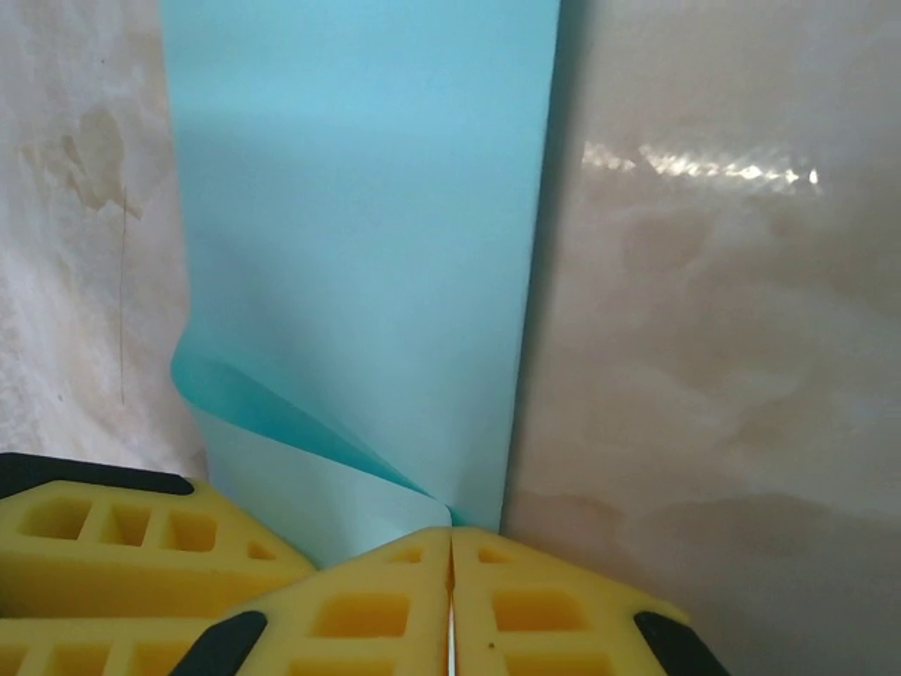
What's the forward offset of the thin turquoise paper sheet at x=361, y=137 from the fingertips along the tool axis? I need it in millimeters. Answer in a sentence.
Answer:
The thin turquoise paper sheet at x=361, y=137 lies ahead of the gripper tips, along the gripper axis, by 24 mm.
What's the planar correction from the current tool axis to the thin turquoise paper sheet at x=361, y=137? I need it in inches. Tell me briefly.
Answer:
You'd move 0.6 in to the left and 2.5 in up.
